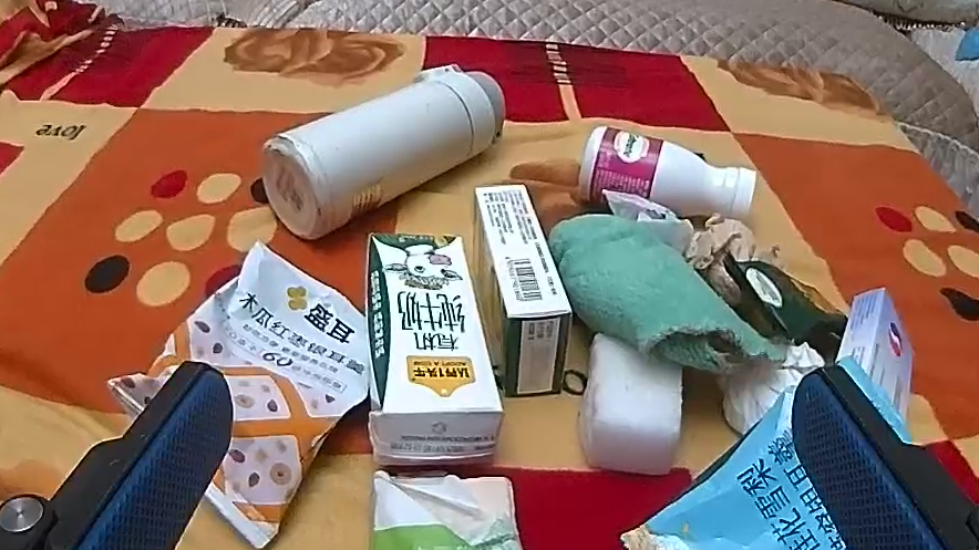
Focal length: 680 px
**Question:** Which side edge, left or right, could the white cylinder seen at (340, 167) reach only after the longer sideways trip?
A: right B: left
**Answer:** A

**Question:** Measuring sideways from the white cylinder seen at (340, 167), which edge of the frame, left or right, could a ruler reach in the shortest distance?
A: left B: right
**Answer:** A

